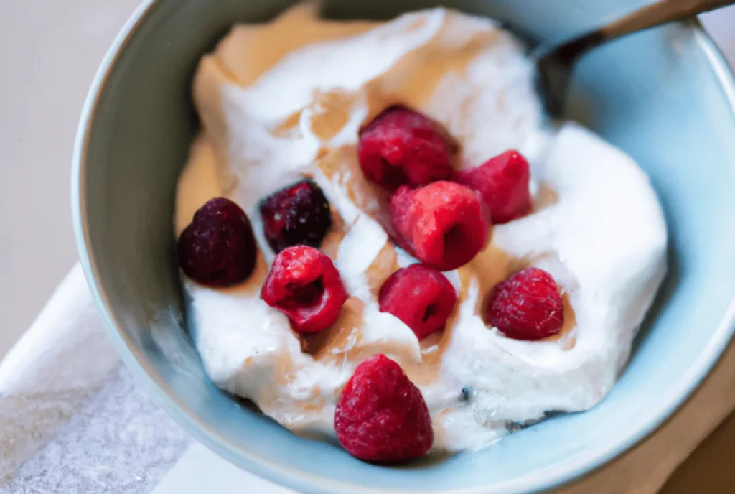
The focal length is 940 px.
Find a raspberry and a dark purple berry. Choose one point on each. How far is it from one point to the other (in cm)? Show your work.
Raspberry: at (383, 413), depth ≈ 18.3 cm
Dark purple berry: at (217, 245), depth ≈ 20.0 cm
Gap in the image plane ≈ 4.8 cm
Depth gap = 20.0 - 18.3 = 1.7 cm
Distance = sqrt(gap in the image plane^2 + depth gap^2) = sqrt(4.8^2 + 1.7^2) = 5.1 cm
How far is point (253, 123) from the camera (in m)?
0.21
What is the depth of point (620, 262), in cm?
19.8
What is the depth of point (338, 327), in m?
0.20
